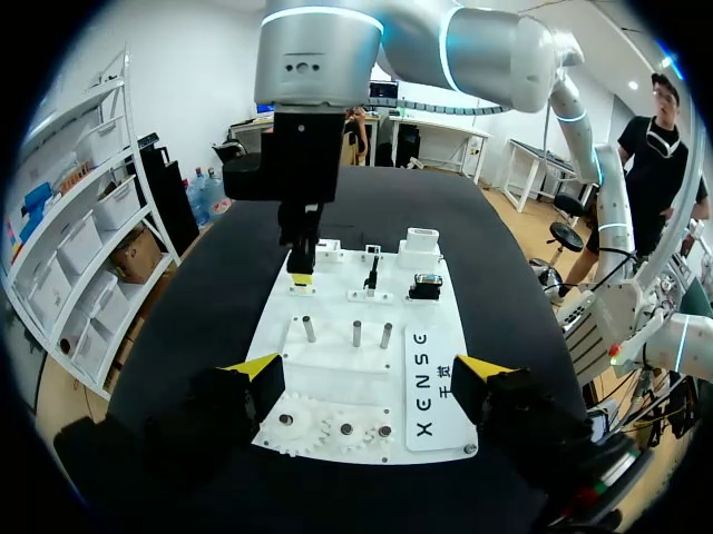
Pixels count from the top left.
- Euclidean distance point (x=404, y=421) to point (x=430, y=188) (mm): 601
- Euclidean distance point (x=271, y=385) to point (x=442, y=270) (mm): 321
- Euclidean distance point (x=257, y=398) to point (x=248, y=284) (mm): 284
